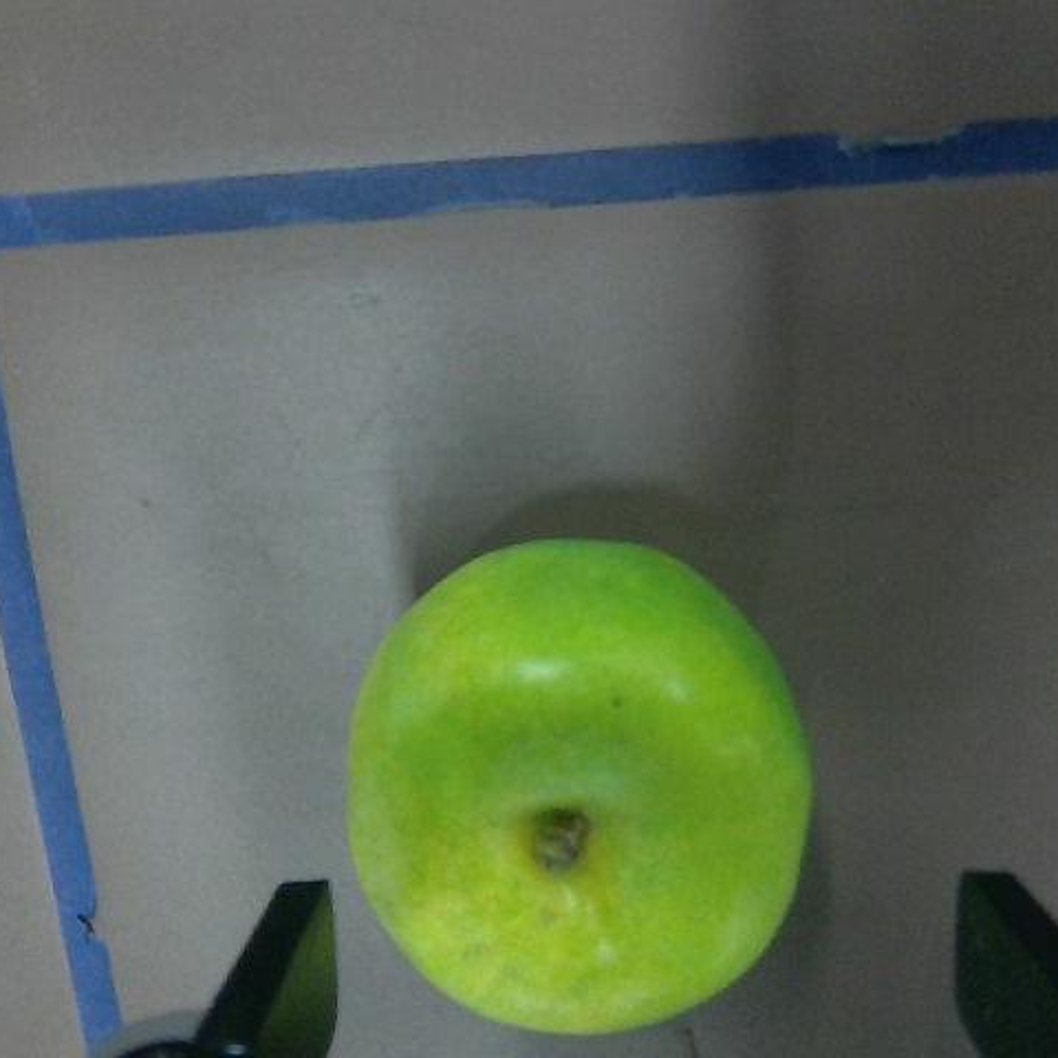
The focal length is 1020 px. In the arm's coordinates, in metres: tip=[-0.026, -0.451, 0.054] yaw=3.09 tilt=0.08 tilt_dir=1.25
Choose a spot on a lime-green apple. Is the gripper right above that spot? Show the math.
Lime-green apple: pixel (580, 781)
Spot straight below the gripper: (638, 899)
Error right in the picture ≈ -0.009 m
Error up in the picture ≈ 0.020 m
Picture right, in the arm's axes = (cos(yaw), sin(yaw)) = (cos(3.09), sin(3.09)) = (-0.999, 0.052)
Picture up, in the arm's axes = (-sin(yaw), cos(yaw)) = (-0.052, -0.999)
Move = error right · picture right + error up · picture up = -0.009 · (-0.999, 0.052) + 0.020 · (-0.052, -0.999) = (0.008, -0.020) m
Target = tip + move = (-0.026, -0.451) + (0.008, -0.020) = (-0.018, -0.471) m
Length of the move = √(0.008² + (-0.020)²) = 0.022 m
Lined up (within 0.02 m)? 0.022 ≥ 0.02, so no
